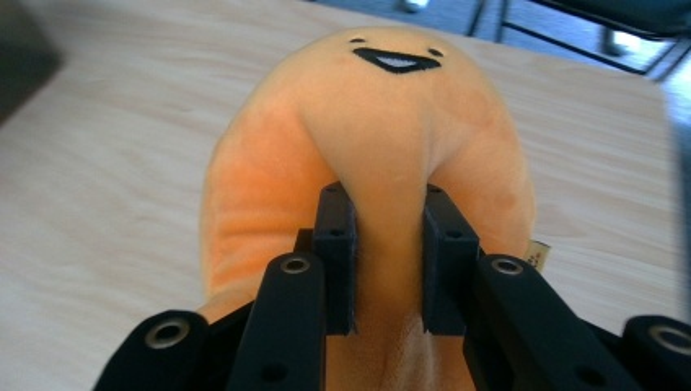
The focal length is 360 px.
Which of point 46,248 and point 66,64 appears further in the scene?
point 66,64

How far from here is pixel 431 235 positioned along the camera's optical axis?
86 mm

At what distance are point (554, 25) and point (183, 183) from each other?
5.008 feet

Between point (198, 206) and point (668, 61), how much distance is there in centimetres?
147.1

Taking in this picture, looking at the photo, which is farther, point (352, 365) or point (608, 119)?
point (608, 119)

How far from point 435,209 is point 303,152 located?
0.177 ft

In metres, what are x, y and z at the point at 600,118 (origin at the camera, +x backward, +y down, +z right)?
(-0.299, -0.066, 0.218)

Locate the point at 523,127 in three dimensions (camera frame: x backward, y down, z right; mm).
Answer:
(-295, -56, 150)

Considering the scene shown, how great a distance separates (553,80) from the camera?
1.063 feet

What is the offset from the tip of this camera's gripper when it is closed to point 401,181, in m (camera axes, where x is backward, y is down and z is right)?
(0.010, -0.010, 0.008)

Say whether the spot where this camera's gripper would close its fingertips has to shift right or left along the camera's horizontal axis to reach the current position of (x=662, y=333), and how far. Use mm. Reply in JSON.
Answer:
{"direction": "right", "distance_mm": 43}

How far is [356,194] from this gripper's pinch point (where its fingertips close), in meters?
0.011

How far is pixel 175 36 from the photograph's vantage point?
0.371 metres

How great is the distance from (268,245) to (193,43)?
1.067ft

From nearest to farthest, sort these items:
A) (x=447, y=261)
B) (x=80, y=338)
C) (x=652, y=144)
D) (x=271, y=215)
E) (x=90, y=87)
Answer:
(x=447, y=261) < (x=271, y=215) < (x=80, y=338) < (x=652, y=144) < (x=90, y=87)

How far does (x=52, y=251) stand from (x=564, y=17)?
1.677 meters

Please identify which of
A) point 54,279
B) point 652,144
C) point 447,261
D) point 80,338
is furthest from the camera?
point 652,144

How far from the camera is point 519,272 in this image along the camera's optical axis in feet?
0.231

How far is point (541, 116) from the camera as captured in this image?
30.1 centimetres

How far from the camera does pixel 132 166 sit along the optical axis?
285 mm

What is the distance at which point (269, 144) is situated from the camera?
5.04 inches

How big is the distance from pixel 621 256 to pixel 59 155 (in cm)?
43.4

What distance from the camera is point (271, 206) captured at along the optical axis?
0.424 feet

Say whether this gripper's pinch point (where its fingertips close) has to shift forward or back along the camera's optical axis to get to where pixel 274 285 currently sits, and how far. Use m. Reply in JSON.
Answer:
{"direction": "back", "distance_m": 0.046}

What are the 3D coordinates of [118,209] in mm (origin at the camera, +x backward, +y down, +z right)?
(-265, 11, -171)

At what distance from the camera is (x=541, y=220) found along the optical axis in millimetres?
251

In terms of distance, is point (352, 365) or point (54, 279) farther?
point (54, 279)
